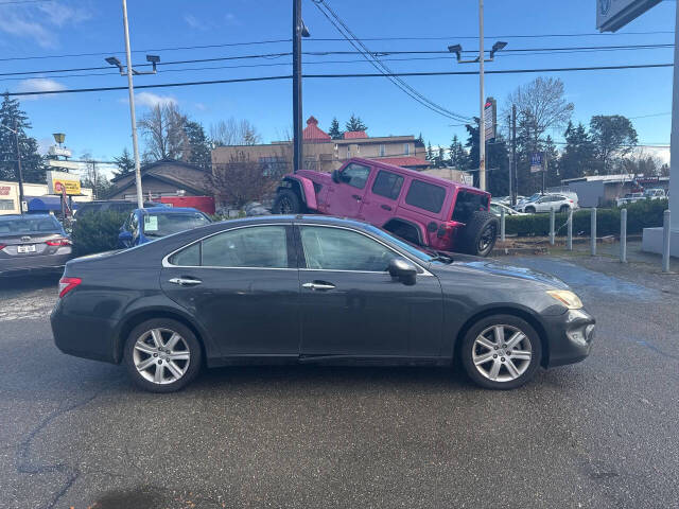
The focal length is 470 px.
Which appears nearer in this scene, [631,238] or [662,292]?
[662,292]

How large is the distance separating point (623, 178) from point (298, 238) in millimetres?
46894

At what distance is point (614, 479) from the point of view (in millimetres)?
2791

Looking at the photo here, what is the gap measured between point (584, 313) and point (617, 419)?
906mm

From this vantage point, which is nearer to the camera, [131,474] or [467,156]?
[131,474]

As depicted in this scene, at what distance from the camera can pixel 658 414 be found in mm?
3592

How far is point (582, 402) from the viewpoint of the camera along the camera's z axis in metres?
3.84

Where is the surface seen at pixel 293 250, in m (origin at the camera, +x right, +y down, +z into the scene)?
(-0.40, -0.03, 4.11)

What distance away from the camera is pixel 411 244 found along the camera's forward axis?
473cm

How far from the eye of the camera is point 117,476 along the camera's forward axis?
2.91 meters

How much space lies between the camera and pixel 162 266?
4.09 m

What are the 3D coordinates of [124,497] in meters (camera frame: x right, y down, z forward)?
(-1.23, 1.40, 2.70)

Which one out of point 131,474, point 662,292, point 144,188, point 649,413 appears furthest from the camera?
point 144,188

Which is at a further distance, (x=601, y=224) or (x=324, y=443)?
(x=601, y=224)

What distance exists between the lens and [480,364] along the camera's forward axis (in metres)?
4.01

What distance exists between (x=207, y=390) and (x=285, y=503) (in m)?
1.75

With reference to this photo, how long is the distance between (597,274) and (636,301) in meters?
2.63

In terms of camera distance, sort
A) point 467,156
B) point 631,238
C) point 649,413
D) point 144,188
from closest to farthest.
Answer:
1. point 649,413
2. point 631,238
3. point 144,188
4. point 467,156

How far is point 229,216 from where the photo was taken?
19781mm

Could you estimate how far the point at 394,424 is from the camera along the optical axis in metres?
3.51

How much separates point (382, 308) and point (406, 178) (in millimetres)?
5228

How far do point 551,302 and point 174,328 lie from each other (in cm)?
321

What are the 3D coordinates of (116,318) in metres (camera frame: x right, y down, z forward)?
(-1.90, 0.55, 3.99)
